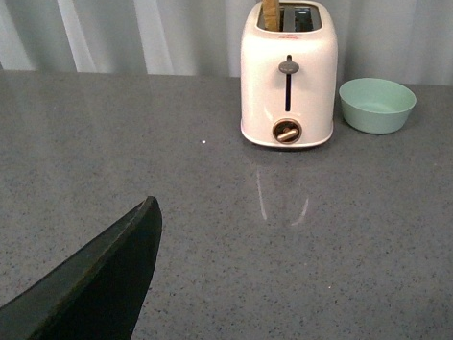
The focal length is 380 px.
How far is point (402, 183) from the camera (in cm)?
49.4
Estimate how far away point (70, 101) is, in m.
0.69
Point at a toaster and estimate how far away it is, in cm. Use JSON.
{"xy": [288, 66], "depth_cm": 45.4}
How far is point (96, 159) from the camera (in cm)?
53.3
